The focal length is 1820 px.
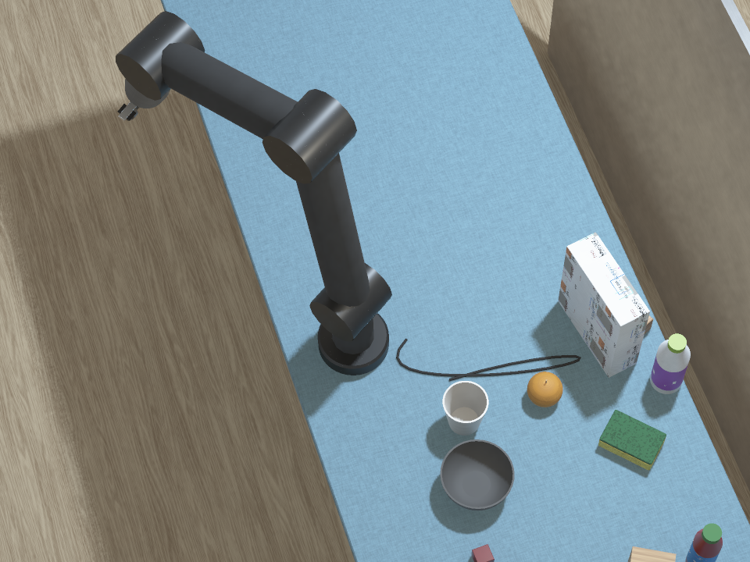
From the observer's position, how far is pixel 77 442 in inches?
157.66

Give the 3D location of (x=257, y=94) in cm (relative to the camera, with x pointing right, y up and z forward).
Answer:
(-17.2, 27.4, 266.2)

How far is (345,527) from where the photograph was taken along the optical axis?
3014 mm

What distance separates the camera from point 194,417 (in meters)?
4.027

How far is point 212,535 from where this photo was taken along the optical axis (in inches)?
153.56

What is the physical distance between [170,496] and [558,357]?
45.32 inches

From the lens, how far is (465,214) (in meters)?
3.286

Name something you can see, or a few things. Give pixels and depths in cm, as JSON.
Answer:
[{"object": "box", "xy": [602, 304], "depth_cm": 298.6}, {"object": "sponge", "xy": [632, 439], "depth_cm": 304.5}]

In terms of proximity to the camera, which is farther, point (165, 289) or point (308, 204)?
point (165, 289)

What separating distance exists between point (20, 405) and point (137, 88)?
141.5 cm

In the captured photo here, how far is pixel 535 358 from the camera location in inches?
123.83

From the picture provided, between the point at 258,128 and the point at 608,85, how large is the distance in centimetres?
156.5

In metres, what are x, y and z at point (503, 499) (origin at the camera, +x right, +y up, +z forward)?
(0.210, -0.358, 2.978)

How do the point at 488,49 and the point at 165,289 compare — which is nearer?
the point at 488,49

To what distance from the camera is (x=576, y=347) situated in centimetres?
315.9

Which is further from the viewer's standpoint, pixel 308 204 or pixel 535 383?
pixel 535 383

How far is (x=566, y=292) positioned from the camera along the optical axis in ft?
10.276

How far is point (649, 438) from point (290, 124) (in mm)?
881
